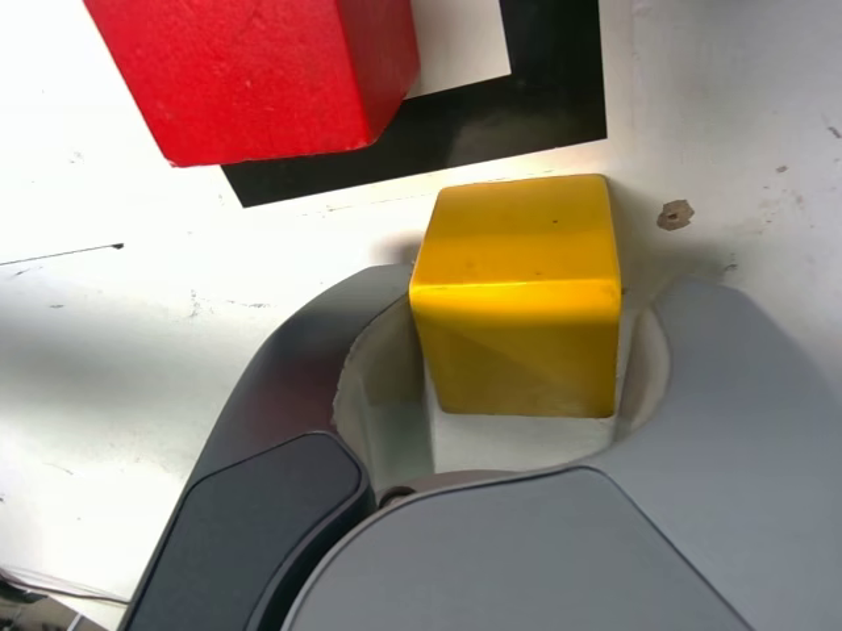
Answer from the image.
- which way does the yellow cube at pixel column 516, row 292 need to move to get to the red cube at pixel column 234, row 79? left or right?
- Left
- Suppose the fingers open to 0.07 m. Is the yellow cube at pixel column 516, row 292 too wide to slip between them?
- No
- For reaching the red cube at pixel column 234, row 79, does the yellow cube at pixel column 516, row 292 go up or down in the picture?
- Up
